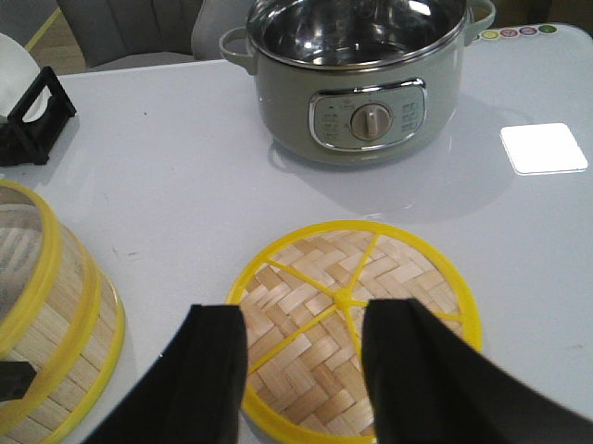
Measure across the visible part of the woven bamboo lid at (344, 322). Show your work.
Actual span ~ 22.2 cm
Edge pixels: (245, 410), (431, 246)
Apparent span = sqrt((431 - 245)**2 + (410 - 246)**2) = 248 px
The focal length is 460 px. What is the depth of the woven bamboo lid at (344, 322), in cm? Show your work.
Depth = focal length * actual span / apparent span = 460 * 22.2 / 248 = 41.2 cm
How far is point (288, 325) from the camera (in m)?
0.382
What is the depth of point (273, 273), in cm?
42.9
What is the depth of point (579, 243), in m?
0.442
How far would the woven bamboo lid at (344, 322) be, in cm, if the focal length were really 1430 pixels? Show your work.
Depth = focal length * actual span / apparent span = 1430 * 22.2 / 248 = 128.0 cm
